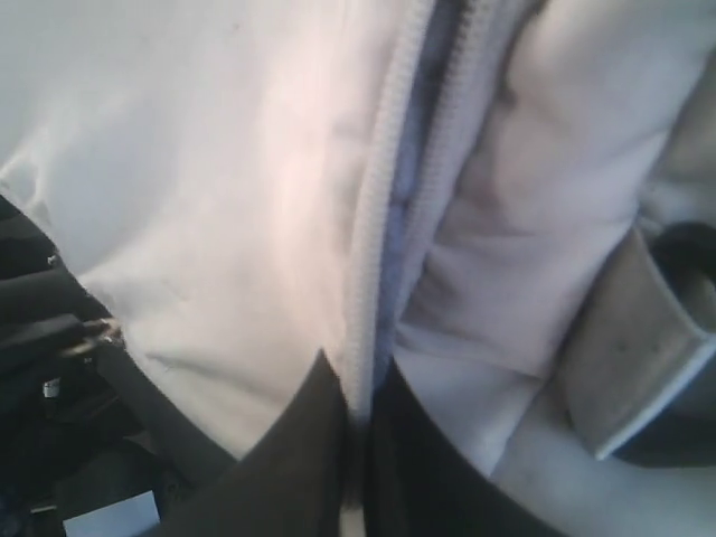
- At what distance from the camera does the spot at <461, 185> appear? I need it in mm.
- 96 mm.
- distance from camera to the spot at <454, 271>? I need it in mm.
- 105 mm.
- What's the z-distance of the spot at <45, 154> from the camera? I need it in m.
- 0.233 m.
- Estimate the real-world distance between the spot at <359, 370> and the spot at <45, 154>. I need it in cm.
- 20.0 cm.
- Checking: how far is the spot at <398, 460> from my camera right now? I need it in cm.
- 7.7 cm.
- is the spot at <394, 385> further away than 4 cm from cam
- Yes.
